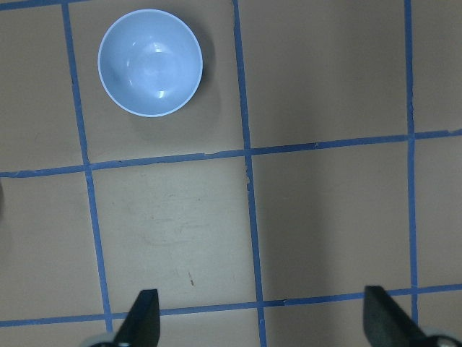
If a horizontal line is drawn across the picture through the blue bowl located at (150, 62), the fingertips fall below it.
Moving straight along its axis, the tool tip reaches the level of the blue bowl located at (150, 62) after 33.3 cm.
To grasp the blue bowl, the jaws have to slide left.
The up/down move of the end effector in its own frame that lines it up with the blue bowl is 17.9 cm up.
